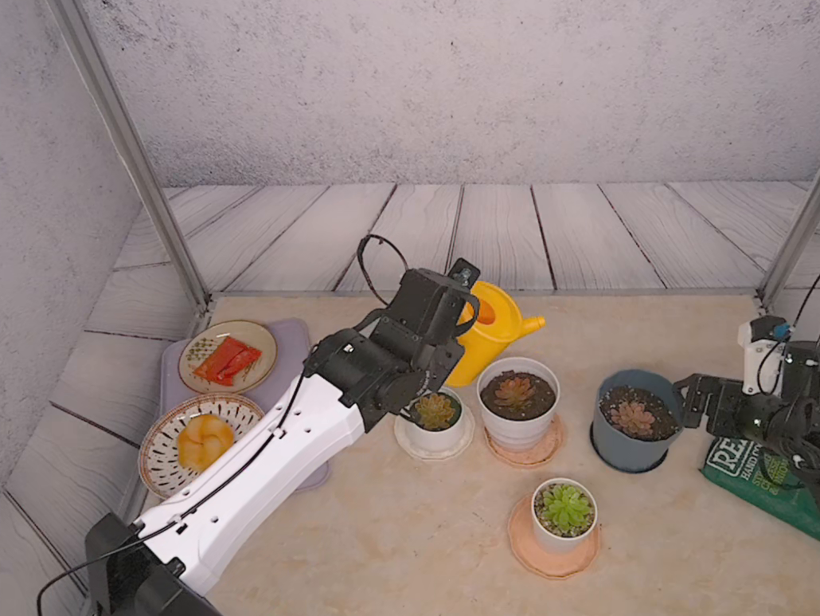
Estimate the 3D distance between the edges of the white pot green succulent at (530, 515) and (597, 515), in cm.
9.3
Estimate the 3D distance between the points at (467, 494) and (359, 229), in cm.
53.6
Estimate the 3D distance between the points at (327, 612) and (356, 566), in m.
0.071
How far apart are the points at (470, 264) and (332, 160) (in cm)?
49.2
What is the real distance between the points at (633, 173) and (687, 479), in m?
0.529
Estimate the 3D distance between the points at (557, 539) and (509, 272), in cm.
58.6
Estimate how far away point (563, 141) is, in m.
1.014
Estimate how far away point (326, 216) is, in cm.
112.5
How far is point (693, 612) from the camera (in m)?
0.835
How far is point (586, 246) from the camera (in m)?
1.181
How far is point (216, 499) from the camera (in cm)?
44.4
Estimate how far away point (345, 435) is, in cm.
50.3
